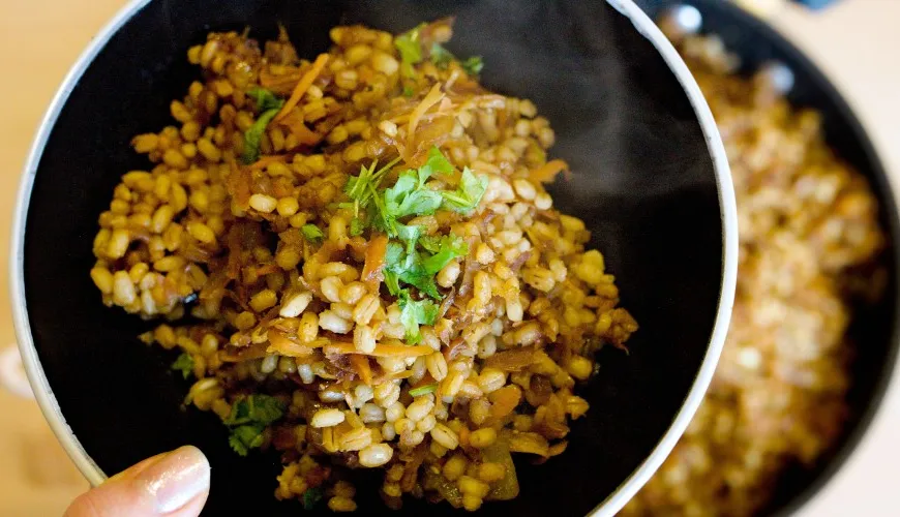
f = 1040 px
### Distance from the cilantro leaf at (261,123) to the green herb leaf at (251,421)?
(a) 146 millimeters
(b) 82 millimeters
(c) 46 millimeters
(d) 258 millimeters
(b)

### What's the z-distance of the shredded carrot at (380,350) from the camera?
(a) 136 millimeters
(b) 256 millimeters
(b)

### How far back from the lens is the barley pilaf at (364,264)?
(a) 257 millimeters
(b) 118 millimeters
(a)

